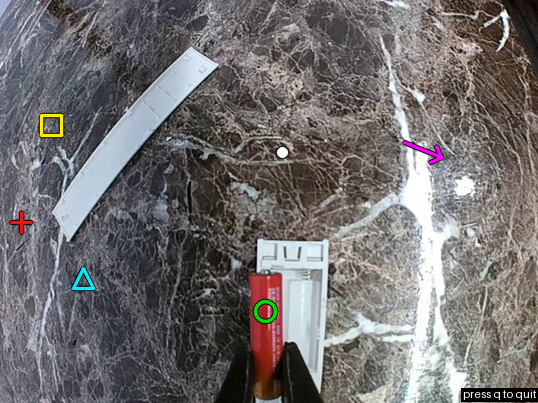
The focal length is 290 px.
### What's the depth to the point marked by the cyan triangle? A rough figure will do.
I'd estimate 6 inches.

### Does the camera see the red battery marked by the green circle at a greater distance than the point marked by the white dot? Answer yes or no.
no

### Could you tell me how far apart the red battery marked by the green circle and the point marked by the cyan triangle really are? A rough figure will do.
Looks like 5 inches.

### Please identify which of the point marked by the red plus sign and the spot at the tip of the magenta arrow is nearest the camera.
The spot at the tip of the magenta arrow is in front.

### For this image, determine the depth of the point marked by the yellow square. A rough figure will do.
Approximately 7 inches.

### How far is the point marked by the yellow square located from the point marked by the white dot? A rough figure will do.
Best guess: 8 inches.

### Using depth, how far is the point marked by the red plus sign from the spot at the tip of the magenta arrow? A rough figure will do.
About 12 inches apart.

